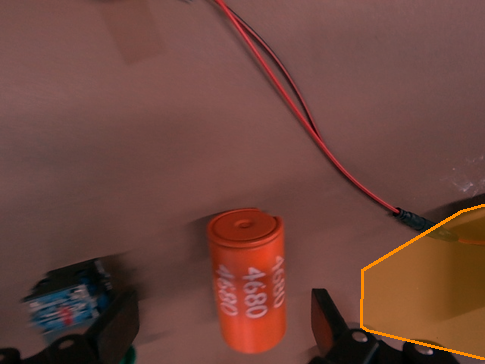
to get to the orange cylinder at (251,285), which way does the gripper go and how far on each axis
Right by 1.4 cm / up by 0.6 cm / forward by 0.0 cm
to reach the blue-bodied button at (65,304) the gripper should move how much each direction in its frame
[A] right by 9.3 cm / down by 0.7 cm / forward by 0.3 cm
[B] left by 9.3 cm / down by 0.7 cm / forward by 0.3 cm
[B]
